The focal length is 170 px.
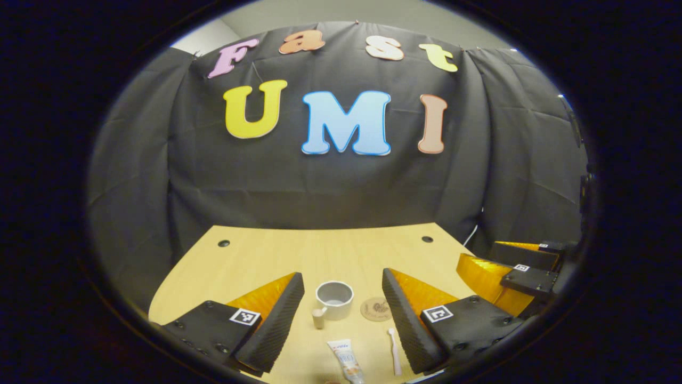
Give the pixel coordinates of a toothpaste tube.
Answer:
(347,360)

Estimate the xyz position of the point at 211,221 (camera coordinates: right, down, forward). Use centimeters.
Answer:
(-78.3, 18.6, 79.3)

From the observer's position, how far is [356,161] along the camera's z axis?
2.520 ft

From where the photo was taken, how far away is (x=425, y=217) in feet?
2.854

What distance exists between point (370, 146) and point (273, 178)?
0.492 meters

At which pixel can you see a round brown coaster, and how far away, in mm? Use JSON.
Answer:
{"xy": [376, 309], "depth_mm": 340}

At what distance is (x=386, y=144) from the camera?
0.739 metres

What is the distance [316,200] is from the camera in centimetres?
81.1

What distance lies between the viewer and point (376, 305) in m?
0.353

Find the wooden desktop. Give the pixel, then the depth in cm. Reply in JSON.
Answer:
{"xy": [319, 250], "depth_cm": 59.5}

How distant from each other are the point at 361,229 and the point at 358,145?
1.436ft

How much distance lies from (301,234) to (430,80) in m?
1.091

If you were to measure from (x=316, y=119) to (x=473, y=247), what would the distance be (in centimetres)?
117.6

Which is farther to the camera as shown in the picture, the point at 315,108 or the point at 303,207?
the point at 303,207

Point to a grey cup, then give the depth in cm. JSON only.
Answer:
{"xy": [334, 300], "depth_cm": 36.7}

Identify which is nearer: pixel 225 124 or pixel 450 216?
pixel 225 124

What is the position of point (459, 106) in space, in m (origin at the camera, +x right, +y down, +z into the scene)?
(0.657, -0.548, 0.642)

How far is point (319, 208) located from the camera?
0.822 m

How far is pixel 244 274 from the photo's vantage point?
0.415m

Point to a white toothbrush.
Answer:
[395,350]

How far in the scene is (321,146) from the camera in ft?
2.431

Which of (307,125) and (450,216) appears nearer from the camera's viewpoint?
(307,125)
